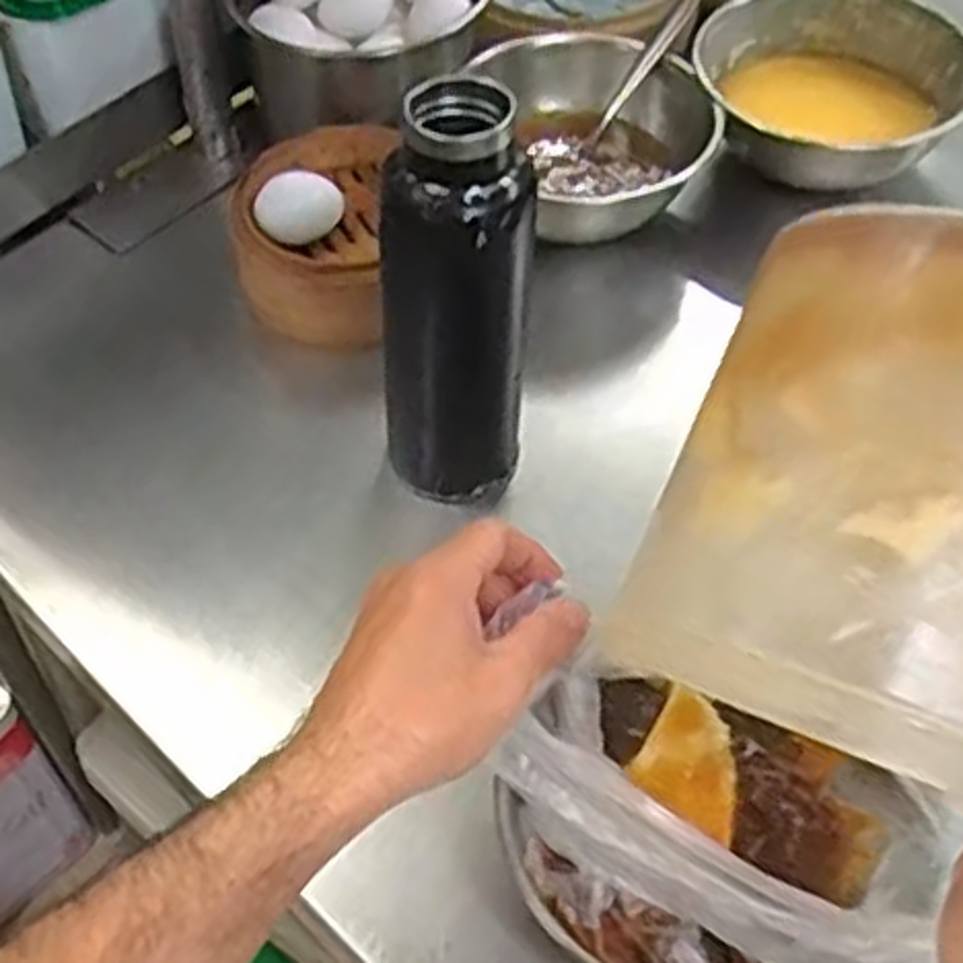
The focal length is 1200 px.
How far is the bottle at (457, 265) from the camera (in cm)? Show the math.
Edges: (465, 74), (440, 502)
Actual span ≈ 20.9 cm
Span in pixels = √((465 - 440)² + (502 - 74)²) = 429 px
Depth = focal length · actual span / span in pixels = 1200 · 20.9 / 429 = 58.5 cm
